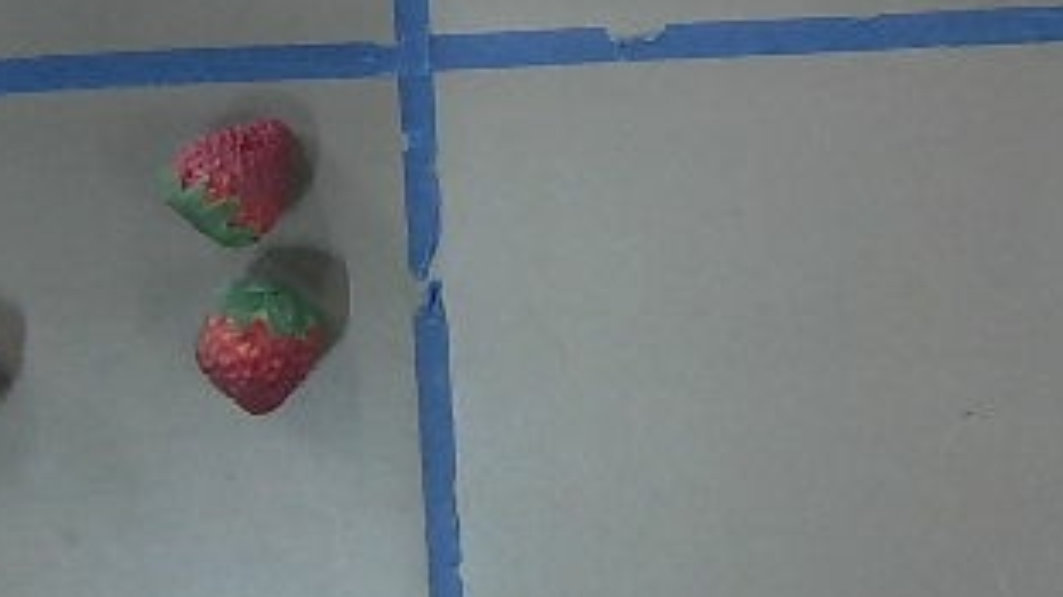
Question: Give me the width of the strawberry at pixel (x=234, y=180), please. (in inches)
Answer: approximately 1 in

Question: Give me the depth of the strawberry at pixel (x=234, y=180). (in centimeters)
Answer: approximately 42 cm

